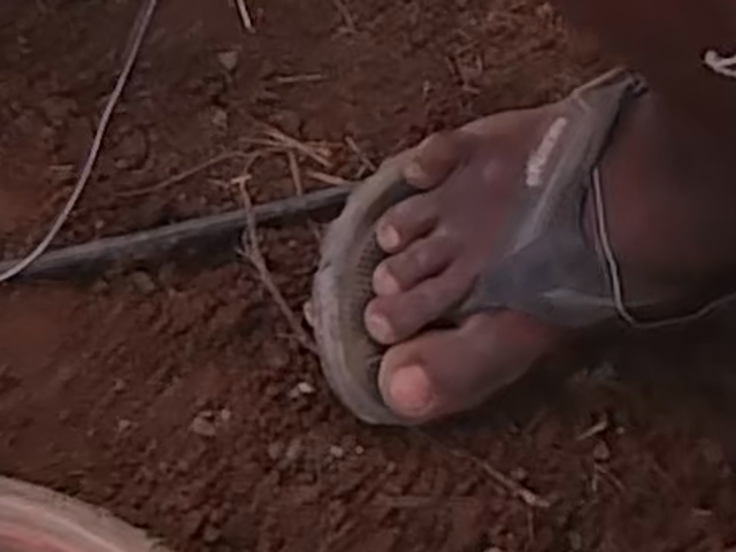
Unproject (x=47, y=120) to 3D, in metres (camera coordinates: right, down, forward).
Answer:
(-0.146, -0.071, 0.471)

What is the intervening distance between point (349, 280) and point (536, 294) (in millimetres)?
78

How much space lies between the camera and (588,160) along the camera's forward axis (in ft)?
1.56

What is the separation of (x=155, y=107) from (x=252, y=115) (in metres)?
0.05

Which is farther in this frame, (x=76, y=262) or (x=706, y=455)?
(x=706, y=455)

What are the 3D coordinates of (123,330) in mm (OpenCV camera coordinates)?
(-106, 23, 454)

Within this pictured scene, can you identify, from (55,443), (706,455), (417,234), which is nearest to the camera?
(55,443)

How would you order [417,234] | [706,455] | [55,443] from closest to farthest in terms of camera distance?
1. [55,443]
2. [417,234]
3. [706,455]

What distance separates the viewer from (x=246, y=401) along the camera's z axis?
470mm

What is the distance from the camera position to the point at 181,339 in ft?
1.53

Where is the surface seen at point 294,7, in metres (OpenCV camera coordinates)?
(-0.037, -0.133, 0.522)

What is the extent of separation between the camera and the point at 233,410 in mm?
465

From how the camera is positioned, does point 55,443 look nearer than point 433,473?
Yes

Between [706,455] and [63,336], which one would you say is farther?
[706,455]

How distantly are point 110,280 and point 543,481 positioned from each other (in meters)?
0.22

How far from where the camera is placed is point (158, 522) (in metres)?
0.45

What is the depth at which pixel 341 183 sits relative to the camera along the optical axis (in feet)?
1.64

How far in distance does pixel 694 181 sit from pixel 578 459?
0.473ft

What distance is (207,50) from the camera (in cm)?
50.4

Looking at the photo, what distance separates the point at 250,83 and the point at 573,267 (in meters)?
0.17

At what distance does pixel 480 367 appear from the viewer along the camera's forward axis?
46.8cm

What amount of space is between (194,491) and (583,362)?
0.641 feet

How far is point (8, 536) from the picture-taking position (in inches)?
13.56
